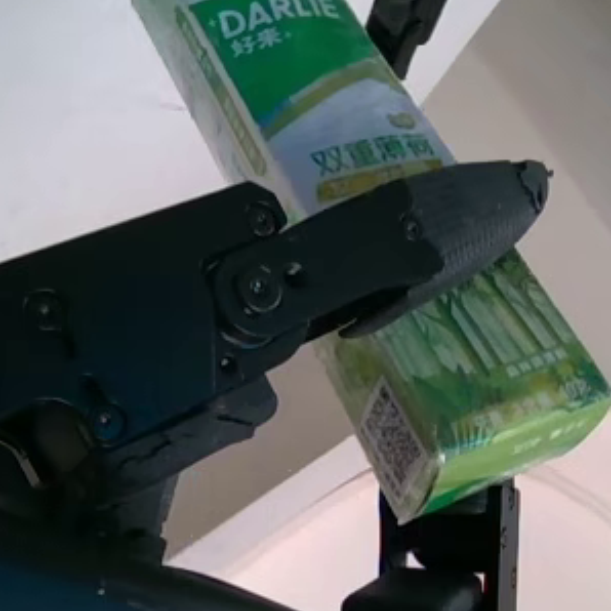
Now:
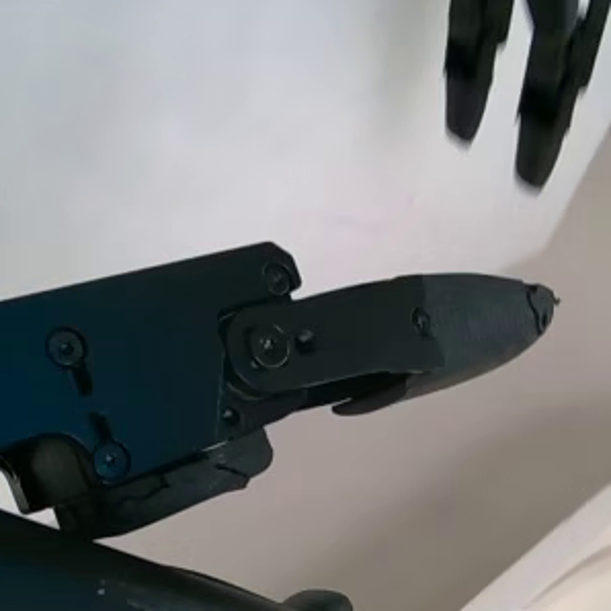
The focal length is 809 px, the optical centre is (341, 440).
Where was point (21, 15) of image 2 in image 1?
out of view
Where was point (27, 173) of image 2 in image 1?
out of view
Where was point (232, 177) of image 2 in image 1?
[55, 42]
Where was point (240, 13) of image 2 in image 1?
out of view
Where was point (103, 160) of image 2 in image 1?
out of view
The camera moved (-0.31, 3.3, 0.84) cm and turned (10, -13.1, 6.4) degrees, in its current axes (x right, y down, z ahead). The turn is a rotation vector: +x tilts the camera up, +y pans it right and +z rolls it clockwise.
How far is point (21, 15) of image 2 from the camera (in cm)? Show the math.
In image 1: out of view, so can't triangulate
Estimated depth ≈ 31.1 cm
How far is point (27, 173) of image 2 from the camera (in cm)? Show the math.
In image 1: out of view, so can't triangulate
Estimated depth ≈ 36.7 cm
